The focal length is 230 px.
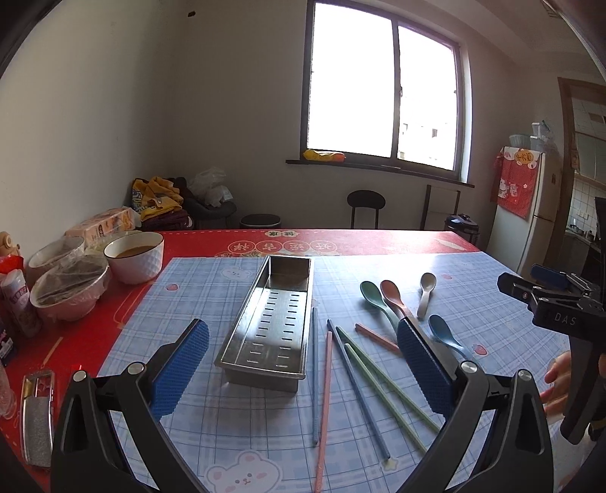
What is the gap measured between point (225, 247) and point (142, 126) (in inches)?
35.48

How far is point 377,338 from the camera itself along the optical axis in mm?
309

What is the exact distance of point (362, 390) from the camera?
23.1cm

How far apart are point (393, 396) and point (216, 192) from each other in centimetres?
114.9

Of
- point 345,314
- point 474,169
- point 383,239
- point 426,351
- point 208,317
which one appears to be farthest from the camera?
point 474,169

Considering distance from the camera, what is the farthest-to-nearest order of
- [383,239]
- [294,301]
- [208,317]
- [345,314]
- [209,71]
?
[209,71]
[383,239]
[294,301]
[345,314]
[208,317]

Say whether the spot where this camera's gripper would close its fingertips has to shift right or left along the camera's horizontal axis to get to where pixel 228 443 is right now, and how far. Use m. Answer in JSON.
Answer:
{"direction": "left", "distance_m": 0.070}

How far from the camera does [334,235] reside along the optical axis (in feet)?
2.352

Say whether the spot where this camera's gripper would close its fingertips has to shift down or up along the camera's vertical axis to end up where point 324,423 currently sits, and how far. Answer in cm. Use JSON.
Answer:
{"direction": "down", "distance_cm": 13.8}

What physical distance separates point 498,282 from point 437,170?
1.822 meters

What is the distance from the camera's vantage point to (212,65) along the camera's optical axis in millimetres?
1007

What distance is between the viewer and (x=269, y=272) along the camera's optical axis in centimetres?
47.5

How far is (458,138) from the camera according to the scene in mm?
1483

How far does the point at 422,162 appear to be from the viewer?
1.569m

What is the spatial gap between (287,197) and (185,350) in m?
1.370

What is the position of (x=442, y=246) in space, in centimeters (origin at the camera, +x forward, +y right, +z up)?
(67.4, 46.7, 2.0)

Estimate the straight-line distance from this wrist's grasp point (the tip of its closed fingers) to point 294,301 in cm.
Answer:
26.9

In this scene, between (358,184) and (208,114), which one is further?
(358,184)

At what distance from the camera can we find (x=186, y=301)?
36.8cm

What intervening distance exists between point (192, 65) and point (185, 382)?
5.356 feet

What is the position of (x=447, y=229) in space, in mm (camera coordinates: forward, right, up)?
(1373, 1004, 156)

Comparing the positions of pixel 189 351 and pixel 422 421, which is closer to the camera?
pixel 189 351

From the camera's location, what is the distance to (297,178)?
1368 millimetres

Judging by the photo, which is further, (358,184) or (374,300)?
(358,184)

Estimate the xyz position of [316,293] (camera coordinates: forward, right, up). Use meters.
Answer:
(0.418, 0.028, -0.075)

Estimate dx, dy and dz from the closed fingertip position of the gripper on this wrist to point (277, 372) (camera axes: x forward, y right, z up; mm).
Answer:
(81, -23, -85)

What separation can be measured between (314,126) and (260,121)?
0.378 m
